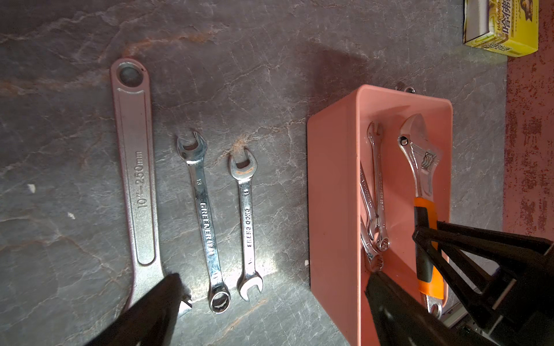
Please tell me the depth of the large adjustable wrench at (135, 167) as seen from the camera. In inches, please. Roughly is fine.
6 inches
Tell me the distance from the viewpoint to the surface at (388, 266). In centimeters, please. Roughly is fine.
29 centimeters
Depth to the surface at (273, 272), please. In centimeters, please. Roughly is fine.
23 centimeters
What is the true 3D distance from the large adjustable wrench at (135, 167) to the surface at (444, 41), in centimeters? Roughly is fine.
54 centimeters
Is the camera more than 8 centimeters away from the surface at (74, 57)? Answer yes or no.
yes
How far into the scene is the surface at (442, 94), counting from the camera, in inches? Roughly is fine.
15 inches
